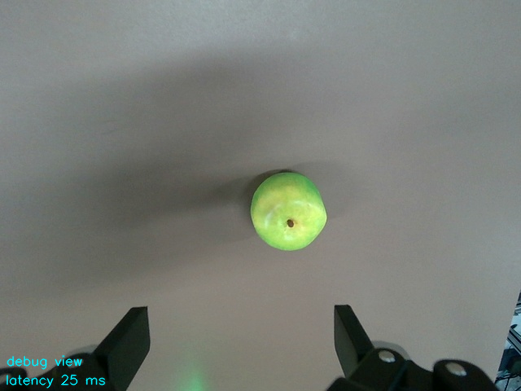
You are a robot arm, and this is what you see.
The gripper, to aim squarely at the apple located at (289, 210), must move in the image up.
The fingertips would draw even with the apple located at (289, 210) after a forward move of sixteen centimetres.
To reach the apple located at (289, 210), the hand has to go right.
